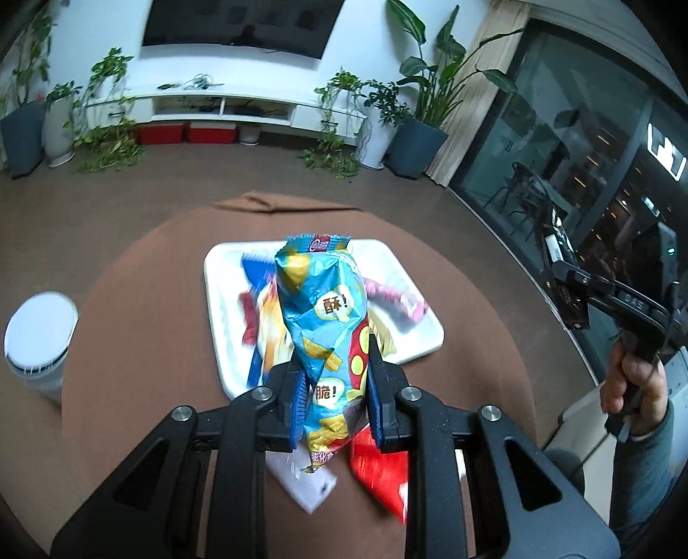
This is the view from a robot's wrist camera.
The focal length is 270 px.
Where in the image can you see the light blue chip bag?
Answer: column 323, row 310
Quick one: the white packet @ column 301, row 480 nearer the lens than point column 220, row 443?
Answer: no
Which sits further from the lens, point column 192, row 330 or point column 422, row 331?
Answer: point column 422, row 331
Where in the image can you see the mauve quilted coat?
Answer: not in frame
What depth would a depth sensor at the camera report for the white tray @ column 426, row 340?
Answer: about 35.0 centimetres
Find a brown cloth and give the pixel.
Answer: column 129, row 280
